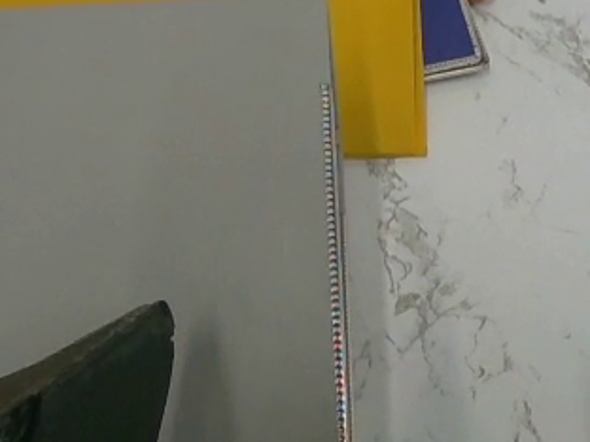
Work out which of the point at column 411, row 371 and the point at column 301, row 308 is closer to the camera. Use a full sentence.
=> Of the point at column 411, row 371 and the point at column 301, row 308, nearest the camera position is the point at column 301, row 308.
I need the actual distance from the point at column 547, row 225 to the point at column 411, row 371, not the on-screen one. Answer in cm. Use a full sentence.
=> As the crow flies, the point at column 547, row 225 to the point at column 411, row 371 is 7.1 cm.
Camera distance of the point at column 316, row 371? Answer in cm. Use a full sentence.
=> The point at column 316, row 371 is at a depth of 16.8 cm.
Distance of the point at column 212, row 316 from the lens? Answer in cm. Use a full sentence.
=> From the viewpoint of this photo, the point at column 212, row 316 is 17.5 cm away.
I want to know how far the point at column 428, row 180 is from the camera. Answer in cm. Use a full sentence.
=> In camera coordinates, the point at column 428, row 180 has a depth of 26.4 cm.
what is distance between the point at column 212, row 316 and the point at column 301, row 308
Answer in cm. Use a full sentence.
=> Taking depth into account, the point at column 212, row 316 and the point at column 301, row 308 are 2.0 cm apart.
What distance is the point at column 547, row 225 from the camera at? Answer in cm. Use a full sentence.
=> The distance between the lens and the point at column 547, row 225 is 24.7 cm.
